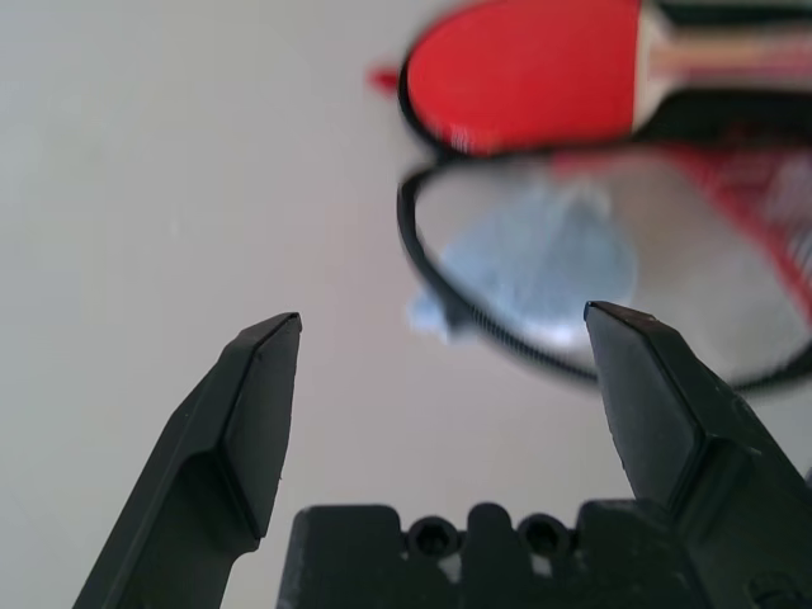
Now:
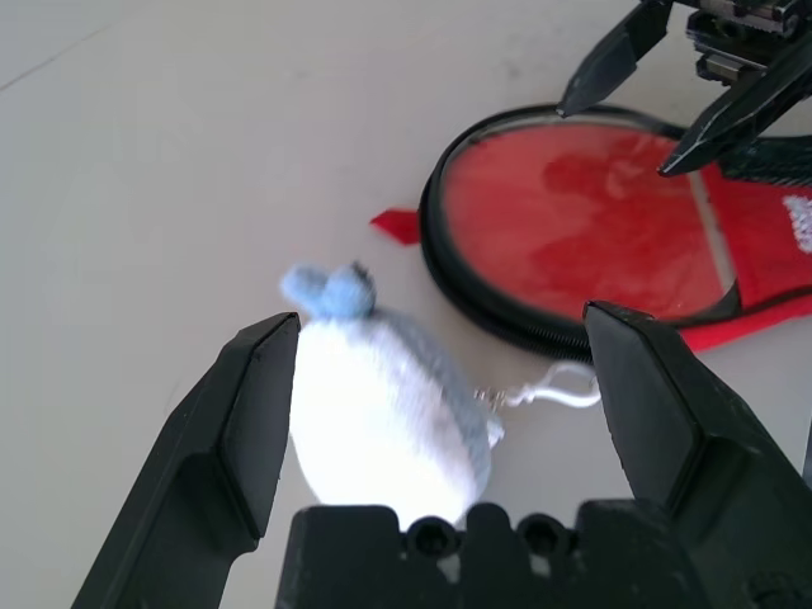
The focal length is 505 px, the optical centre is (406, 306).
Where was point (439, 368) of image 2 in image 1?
moved
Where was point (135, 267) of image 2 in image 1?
[358, 93]
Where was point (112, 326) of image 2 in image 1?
[344, 135]
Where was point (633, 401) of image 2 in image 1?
on the gripper
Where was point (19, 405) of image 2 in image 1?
[285, 185]
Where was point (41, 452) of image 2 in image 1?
[303, 216]
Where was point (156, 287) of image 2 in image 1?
[376, 108]
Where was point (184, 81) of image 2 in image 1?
out of view
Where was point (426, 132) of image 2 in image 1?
out of view
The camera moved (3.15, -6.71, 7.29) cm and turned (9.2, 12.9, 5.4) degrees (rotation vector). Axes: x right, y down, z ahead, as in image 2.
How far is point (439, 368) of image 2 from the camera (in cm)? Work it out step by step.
Same point in image 1: it moved, so can't triangulate
Estimated depth ≈ 14.8 cm
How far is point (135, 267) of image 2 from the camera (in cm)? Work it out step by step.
Same point in image 1: (358, 93)
Lens distortion: small
With the camera's turn undone = (358, 93) rotated by (-9.2, -12.9, -5.4) degrees = (228, 186)
Shift in x = 228 - 135 = 93 px
Pixels from centre = 228 - 406 = -178 px
Depth = (focal length * move right - pixels from centre * move ahead) / shift = (505 * 3.15 - (-178) * 7.29) / 93 = (1590.75 - (-1297.62)) / 93 = 2888.37 / 93 = 31.1 cm
